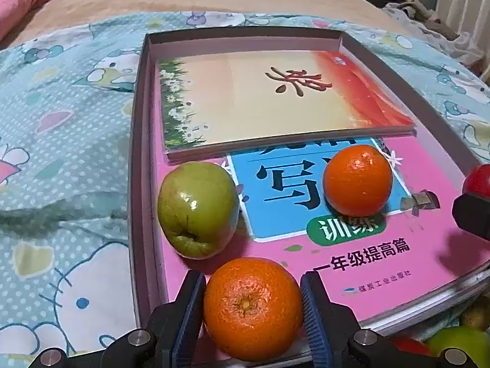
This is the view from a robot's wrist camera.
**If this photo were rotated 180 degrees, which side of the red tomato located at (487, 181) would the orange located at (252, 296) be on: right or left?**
Right

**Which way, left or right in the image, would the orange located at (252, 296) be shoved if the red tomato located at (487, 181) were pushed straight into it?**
Left

